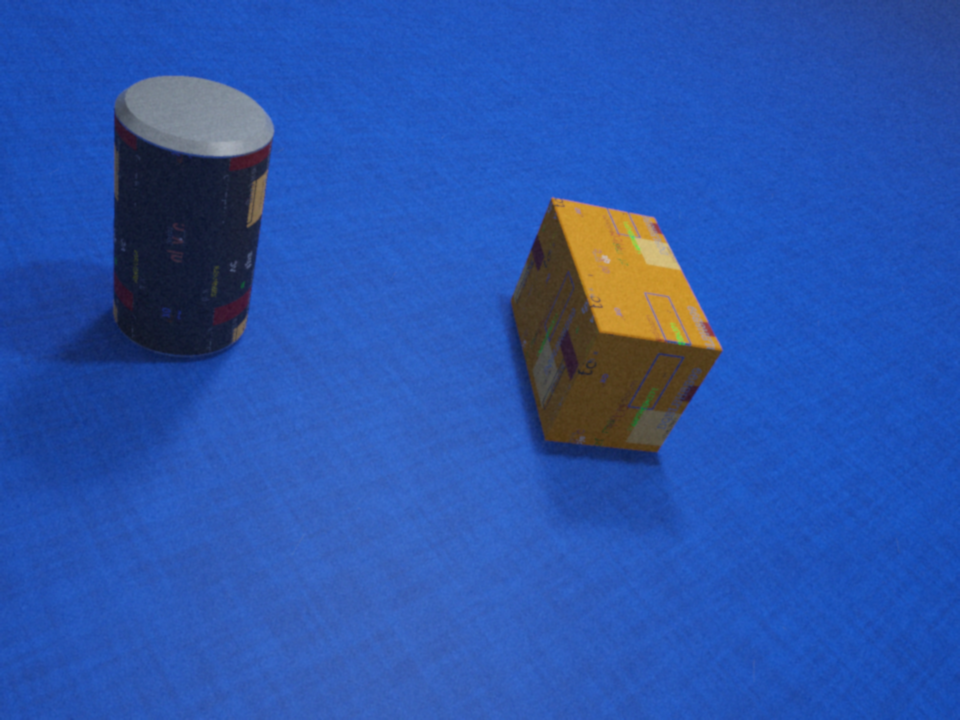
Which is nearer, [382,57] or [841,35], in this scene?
[382,57]

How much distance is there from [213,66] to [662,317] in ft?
1.456

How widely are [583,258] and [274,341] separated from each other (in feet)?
0.566

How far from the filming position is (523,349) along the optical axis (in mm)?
494

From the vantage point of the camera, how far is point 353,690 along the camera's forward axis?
1.015 ft

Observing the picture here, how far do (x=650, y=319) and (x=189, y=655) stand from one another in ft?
0.850

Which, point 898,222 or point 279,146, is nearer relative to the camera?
point 279,146

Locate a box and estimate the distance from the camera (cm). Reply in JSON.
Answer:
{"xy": [609, 329], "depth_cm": 39.5}

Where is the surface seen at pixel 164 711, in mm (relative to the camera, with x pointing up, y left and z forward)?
(-123, 110, 284)

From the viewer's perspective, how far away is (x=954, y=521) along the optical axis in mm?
495

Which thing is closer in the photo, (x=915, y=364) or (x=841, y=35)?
(x=915, y=364)

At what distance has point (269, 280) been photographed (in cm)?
47.6

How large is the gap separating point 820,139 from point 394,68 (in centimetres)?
52.9

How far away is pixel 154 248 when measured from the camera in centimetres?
36.3

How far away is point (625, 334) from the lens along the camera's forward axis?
397 millimetres

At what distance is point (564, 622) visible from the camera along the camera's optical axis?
360 mm

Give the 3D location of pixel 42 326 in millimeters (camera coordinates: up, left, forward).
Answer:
(16, 215, 399)

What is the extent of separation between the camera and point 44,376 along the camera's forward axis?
14.83 inches
